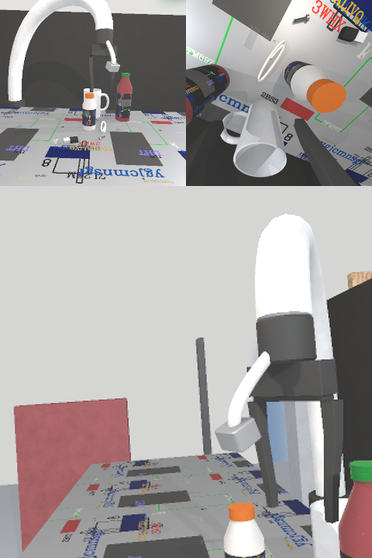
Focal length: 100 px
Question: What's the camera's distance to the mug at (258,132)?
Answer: 13.1 cm

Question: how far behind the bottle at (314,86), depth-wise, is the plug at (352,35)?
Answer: 8.4 cm

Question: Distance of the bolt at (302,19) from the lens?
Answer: 16.6 cm

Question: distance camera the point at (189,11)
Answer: 14.4 cm

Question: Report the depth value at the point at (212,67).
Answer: 15.8 cm

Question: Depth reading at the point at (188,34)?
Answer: 15.5 cm

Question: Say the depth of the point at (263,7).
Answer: 15.7 cm

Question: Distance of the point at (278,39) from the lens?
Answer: 17.8 cm

